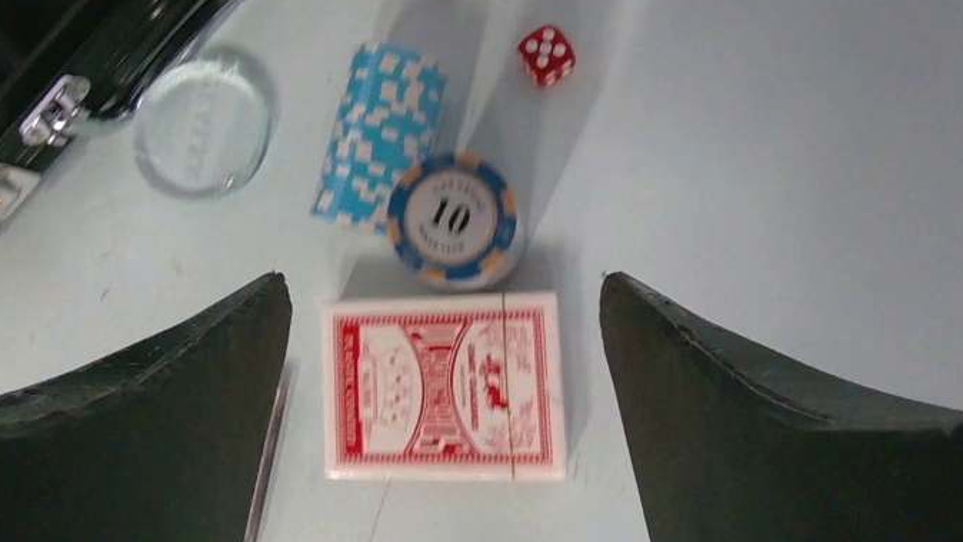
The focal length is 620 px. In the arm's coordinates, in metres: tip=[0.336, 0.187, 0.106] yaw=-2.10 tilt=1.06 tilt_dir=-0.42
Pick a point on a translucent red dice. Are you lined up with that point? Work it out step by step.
Translucent red dice: at (546, 52)
Going straight down, the gripper lands at: (468, 293)
Error right in the picture ≈ 0.024 m
Error up in the picture ≈ 0.093 m
Picture right, in the arm's axes = (cos(yaw), sin(yaw)) = (cos(-2.10), sin(-2.10)) = (-0.505, -0.863)
Picture up, in the arm's axes = (-sin(yaw), cos(yaw)) = (0.863, -0.505)
Move = error right × picture right + error up × picture up = 0.024 × (-0.505, -0.863) + 0.093 × (0.863, -0.505) = (0.068, -0.068) m
Target = tip + move = (0.336, 0.187) + (0.068, -0.068) = (0.404, 0.119) m
Length of the move = √(0.068² + (-0.068)²) = 0.096 m
Lined up (within 0.02 m)? 0.096 ≥ 0.02, so no
